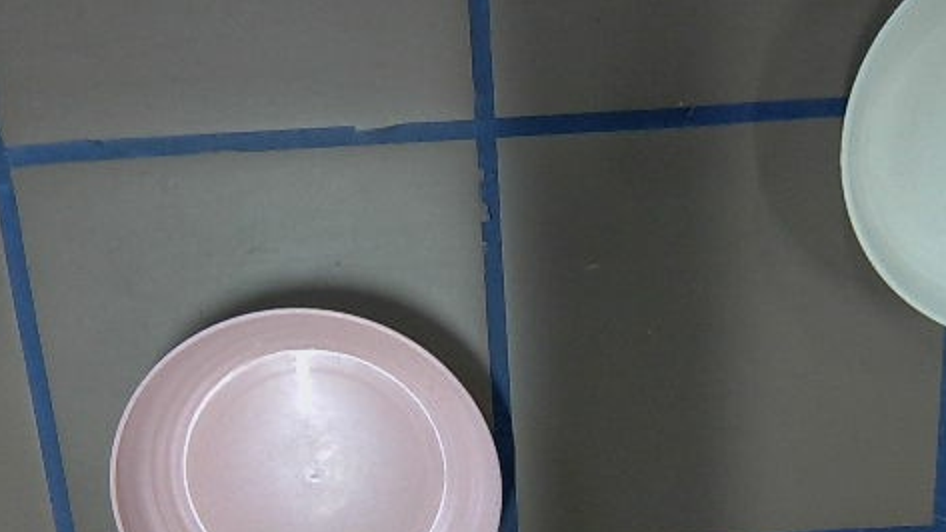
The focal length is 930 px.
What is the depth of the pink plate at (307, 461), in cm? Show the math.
Actual size ≈ 19.0 cm
Opposite edges: (114, 443), (496, 523)
Size in pixels = √((496 - 114)² + (523 - 443)²) = 390 px
Depth = focal length × actual size / size in pixels = 930 × 19.0 / 390 = 45.3 cm
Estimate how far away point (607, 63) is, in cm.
40.6
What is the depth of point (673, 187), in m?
0.424
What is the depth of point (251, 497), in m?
0.465
